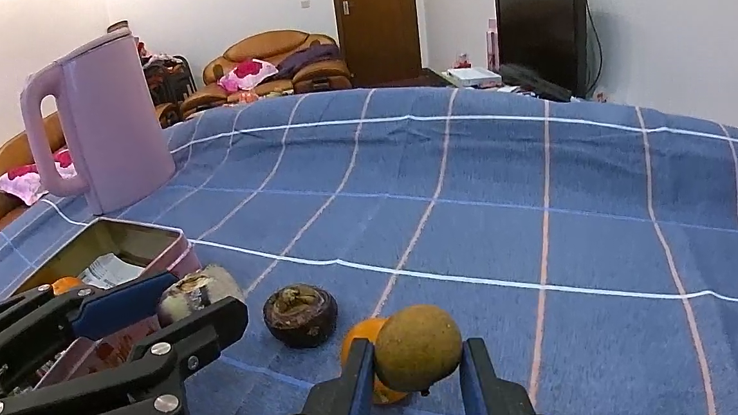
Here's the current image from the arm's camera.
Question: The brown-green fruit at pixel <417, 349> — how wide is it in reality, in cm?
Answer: 2.5 cm.

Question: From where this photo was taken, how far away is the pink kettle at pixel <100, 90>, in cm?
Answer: 32.6 cm.

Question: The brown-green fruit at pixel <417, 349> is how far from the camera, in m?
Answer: 0.108 m.

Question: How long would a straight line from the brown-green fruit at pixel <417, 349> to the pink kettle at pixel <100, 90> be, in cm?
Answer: 47.8 cm.

